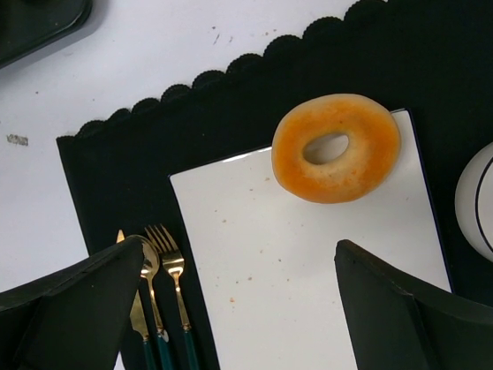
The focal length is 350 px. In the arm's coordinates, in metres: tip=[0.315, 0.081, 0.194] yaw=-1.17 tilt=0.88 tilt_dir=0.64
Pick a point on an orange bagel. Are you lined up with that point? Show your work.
Orange bagel: at (355, 173)
Spot straight below the gripper: (297, 219)
Offset right in the image ≈ 0.050 m
Offset up in the image ≈ 0.038 m
Image right, in the arm's axes = (cos(yaw), sin(yaw)) = (cos(-1.17), sin(-1.17)) = (0.390, -0.921)
Image up, in the arm's axes = (-sin(yaw), cos(yaw)) = (0.921, 0.390)
Move = offset right * image right + offset up * image up = 0.050 * (0.390, -0.921) + 0.038 * (0.921, 0.390) = (0.054, -0.031) m
Target = tip + move = (0.315, 0.081) + (0.054, -0.031) = (0.369, 0.050) m
Distance to move = sqrt(0.054^2 + (-0.031)^2) = 0.062 m
Lined up (within 0.02 m)? 0.062 >= 0.02, so no
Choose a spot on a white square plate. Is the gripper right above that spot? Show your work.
White square plate: at (263, 244)
Spot straight below the gripper: (297, 219)
Offset right in the image ≈ -0.030 m
Offset up in the image ≈ -0.023 m
Image right, in the arm's axes = (cos(yaw), sin(yaw)) = (cos(-1.17), sin(-1.17)) = (0.390, -0.921)
Image up, in the arm's axes = (-sin(yaw), cos(yaw)) = (0.921, 0.390)
Move = offset right * image right + offset up * image up = -0.030 * (0.390, -0.921) + (-0.023) * (0.921, 0.390) = (-0.033, 0.019) m
Target = tip + move = (0.315, 0.081) + (-0.033, 0.019) = (0.282, 0.100) m
Distance to move = sqrt((-0.033)^2 + 0.019^2) = 0.038 m
Lined up (within 0.02 m)? 0.038 >= 0.02, so no
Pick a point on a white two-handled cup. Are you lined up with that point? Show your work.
White two-handled cup: at (491, 187)
Spot straight below the gripper: (297, 219)
Offset right in the image ≈ 0.145 m
Offset up in the image ≈ 0.027 m
Image right, in the arm's axes = (cos(yaw), sin(yaw)) = (cos(-1.17), sin(-1.17)) = (0.390, -0.921)
Image up, in the arm's axes = (-sin(yaw), cos(yaw)) = (0.921, 0.390)
Move = offset right * image right + offset up * image up = 0.145 * (0.390, -0.921) + 0.027 * (0.921, 0.390) = (0.081, -0.123) m
Target = tip + move = (0.315, 0.081) + (0.081, -0.123) = (0.396, -0.042) m
Distance to move = sqrt(0.081^2 + (-0.123)^2) = 0.147 m
Lined up (within 0.02 m)? 0.147 >= 0.02, so no
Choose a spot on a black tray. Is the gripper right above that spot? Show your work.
Black tray: at (8, 26)
Spot straight below the gripper: (297, 219)
Offset right in the image ≈ -0.326 m
Offset up in the image ≈ 0.213 m
Image right, in the arm's axes = (cos(yaw), sin(yaw)) = (cos(-1.17), sin(-1.17)) = (0.390, -0.921)
Image up, in the arm's axes = (-sin(yaw), cos(yaw)) = (0.921, 0.390)
Move = offset right * image right + offset up * image up = -0.326 * (0.390, -0.921) + 0.213 * (0.921, 0.390) = (0.069, 0.383) m
Target = tip + move = (0.315, 0.081) + (0.069, 0.383) = (0.384, 0.464) m
Distance to move = sqrt(0.069^2 + 0.383^2) = 0.389 m
Lined up (within 0.02 m)? 0.389 >= 0.02, so no
